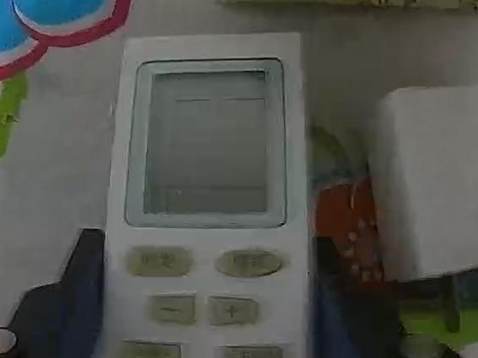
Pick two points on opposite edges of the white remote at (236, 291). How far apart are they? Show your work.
Physical size ≈ 4.2 cm
Opposite edges: (106, 288), (310, 293)
Apparent size = sqrt((310 - 106)^2 + (293 - 288)^2) = 204 px
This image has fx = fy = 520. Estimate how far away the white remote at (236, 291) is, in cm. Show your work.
Depth = focal length * physical size / apparent size = 520 * 4.2 / 204 = 10.7 cm
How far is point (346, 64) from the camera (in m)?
0.149
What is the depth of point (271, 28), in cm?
15.2
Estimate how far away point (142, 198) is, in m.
0.112
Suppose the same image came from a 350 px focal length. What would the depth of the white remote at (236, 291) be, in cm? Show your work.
Depth = focal length * physical size / apparent size = 350 * 4.2 / 204 = 7.2 cm
